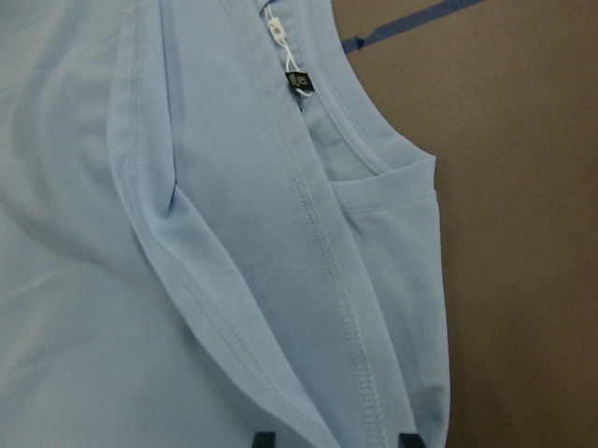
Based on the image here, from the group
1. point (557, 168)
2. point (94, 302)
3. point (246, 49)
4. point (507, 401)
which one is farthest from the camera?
point (246, 49)

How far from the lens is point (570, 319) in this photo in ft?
0.612

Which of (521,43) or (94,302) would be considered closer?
(521,43)

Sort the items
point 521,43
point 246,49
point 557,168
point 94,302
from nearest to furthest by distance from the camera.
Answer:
point 557,168, point 521,43, point 94,302, point 246,49

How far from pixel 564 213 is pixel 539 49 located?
0.300 feet

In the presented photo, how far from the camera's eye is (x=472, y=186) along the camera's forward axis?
0.708 ft

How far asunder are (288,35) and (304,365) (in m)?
0.200

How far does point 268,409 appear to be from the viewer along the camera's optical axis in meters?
0.196

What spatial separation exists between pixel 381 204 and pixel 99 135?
20.1 centimetres

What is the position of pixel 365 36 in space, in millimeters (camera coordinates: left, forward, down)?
(-40, 261, -112)

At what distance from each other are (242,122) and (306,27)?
0.073 m

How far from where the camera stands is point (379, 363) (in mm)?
200

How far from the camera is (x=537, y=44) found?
0.748 ft

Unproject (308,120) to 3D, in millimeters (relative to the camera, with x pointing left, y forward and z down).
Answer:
(-5, 253, -60)

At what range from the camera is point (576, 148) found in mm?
207

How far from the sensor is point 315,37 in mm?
268

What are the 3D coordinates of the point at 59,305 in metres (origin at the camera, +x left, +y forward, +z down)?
(0.147, 0.264, 0.051)

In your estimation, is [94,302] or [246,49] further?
[246,49]

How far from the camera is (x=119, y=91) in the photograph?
1.000 feet

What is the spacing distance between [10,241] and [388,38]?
0.279 meters

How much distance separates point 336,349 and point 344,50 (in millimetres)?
174

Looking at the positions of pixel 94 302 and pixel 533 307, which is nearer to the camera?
pixel 533 307

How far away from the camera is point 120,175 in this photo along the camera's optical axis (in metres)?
0.280
